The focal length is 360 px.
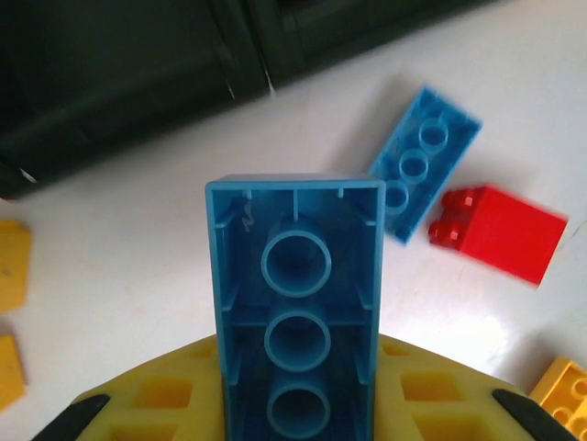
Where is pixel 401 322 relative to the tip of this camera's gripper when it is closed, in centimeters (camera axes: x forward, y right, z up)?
(8.9, 5.3, -1.7)

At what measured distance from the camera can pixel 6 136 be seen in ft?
0.44

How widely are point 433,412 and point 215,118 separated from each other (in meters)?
0.16

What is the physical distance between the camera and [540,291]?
0.18 meters

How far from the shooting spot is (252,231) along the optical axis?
0.08 m

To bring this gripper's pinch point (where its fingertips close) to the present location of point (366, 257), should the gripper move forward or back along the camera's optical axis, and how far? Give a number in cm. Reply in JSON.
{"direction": "back", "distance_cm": 1.9}

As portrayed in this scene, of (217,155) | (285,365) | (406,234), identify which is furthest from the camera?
(217,155)

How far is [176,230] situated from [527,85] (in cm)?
18.9

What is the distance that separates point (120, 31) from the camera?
0.568 feet

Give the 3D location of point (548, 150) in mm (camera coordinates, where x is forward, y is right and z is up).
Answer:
(179, 128, 35)

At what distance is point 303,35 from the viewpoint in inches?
5.34

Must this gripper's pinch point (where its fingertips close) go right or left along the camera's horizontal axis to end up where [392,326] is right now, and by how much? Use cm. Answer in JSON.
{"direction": "right", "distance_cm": 4.8}

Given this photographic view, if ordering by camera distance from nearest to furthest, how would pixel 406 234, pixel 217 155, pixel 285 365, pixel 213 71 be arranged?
pixel 285 365 → pixel 213 71 → pixel 406 234 → pixel 217 155

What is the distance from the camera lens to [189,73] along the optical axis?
136 millimetres

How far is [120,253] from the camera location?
7.08 inches

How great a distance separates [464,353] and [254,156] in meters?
0.15

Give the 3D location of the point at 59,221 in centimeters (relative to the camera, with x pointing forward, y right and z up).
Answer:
(17.9, -11.8, -0.1)

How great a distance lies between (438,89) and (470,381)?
0.15m

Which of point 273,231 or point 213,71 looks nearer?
point 273,231

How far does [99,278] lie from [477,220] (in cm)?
17.9

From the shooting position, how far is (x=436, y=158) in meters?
0.16

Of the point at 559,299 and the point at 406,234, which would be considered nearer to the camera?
the point at 406,234

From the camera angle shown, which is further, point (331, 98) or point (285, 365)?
point (331, 98)

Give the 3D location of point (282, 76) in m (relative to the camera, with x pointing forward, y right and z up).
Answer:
(0.143, -0.004, 0.057)

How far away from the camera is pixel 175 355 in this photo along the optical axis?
0.08m

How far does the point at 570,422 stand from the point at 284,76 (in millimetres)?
201

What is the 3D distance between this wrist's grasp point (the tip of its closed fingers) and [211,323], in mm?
100
